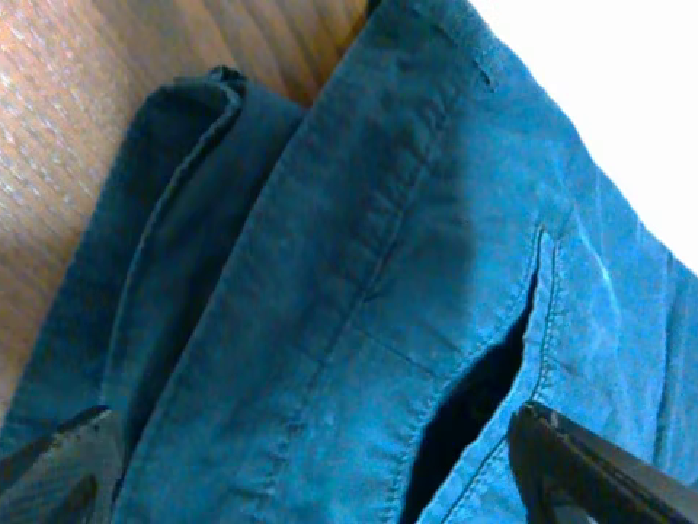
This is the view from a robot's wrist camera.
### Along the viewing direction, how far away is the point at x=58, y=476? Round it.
7 centimetres

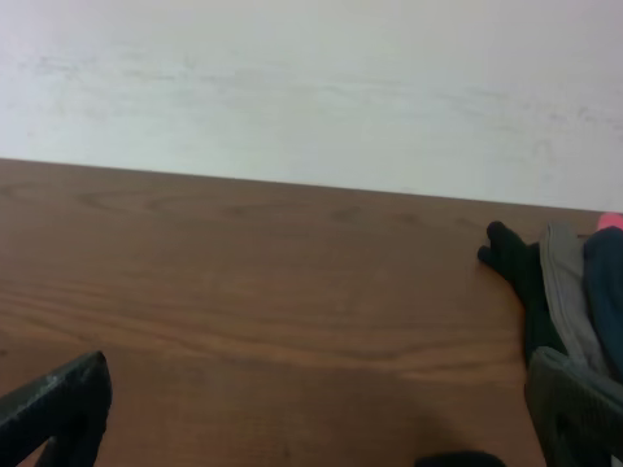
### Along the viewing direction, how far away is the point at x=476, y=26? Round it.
50 centimetres

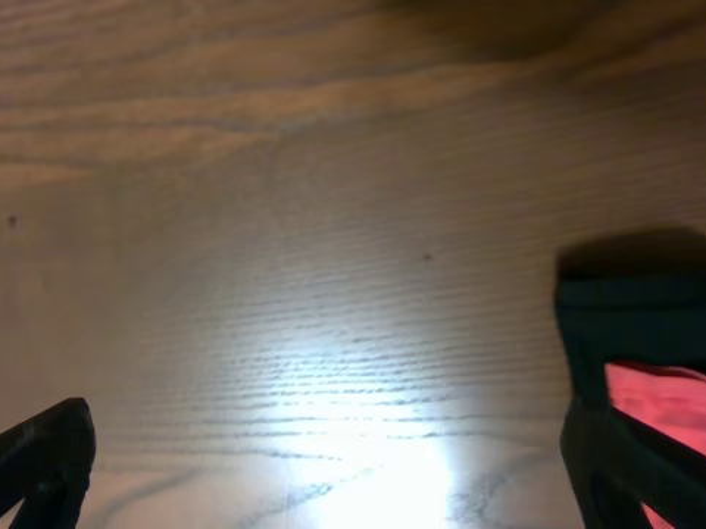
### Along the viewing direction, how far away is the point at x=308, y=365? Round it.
25 centimetres

